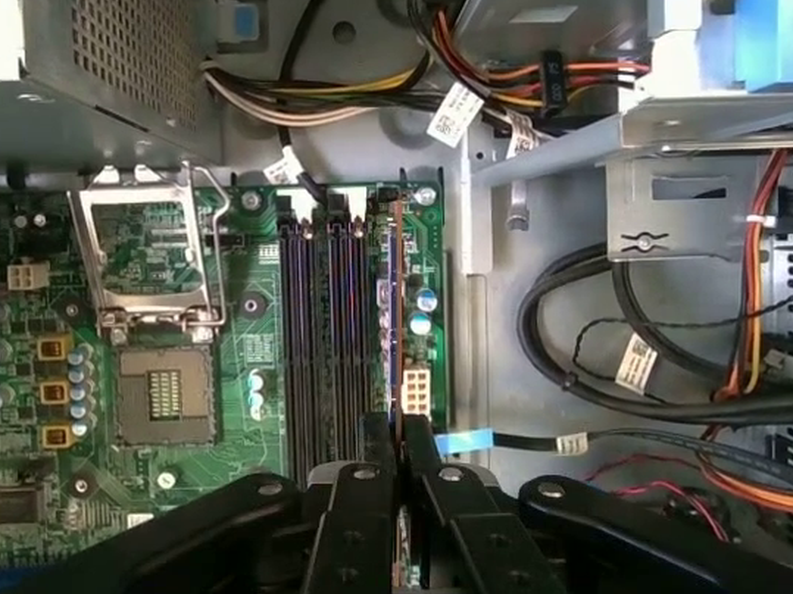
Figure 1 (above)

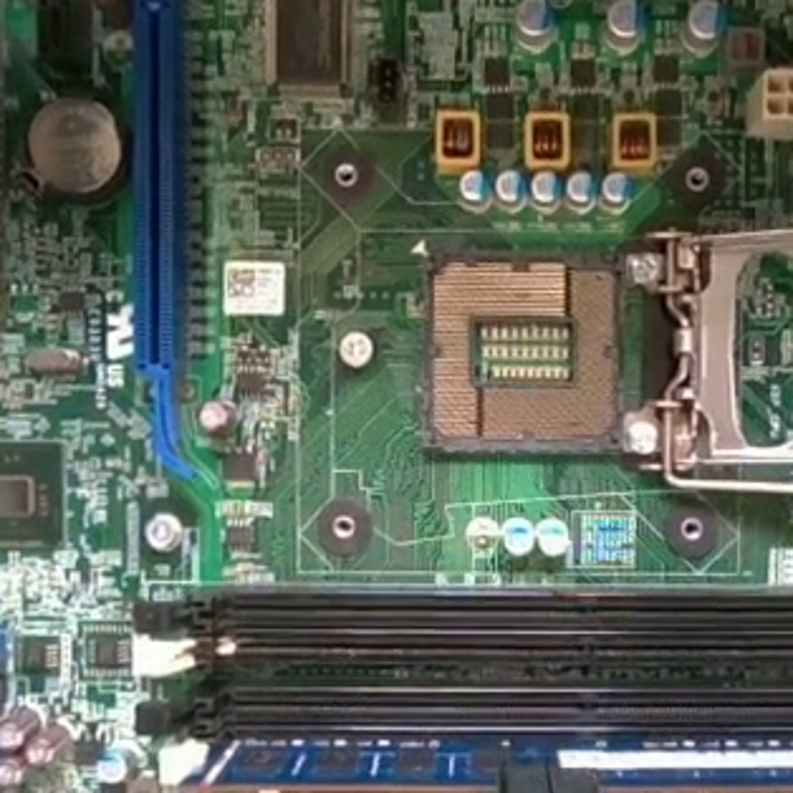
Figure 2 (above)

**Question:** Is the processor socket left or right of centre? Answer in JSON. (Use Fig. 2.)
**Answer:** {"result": "right"}

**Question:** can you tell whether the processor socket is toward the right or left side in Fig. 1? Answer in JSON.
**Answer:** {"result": "left"}

